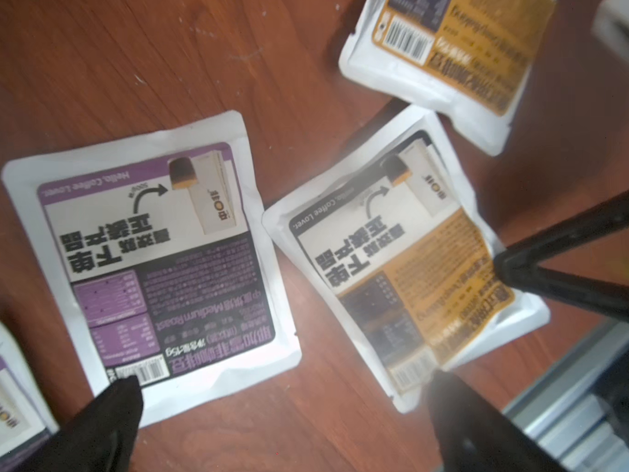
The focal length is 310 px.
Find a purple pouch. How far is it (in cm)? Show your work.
Pixel: (159, 260)
Edges: (120, 140), (188, 408)
Apparent span = sqrt((188 - 120)^2 + (408 - 140)^2) = 276 px
True span ≈ 12.8 cm
Depth = focal length * true span / apparent span = 310 * 12.8 / 276 = 14.4 cm
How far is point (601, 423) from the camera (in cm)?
22.4
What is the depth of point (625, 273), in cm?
20.9
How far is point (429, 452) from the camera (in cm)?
20.3
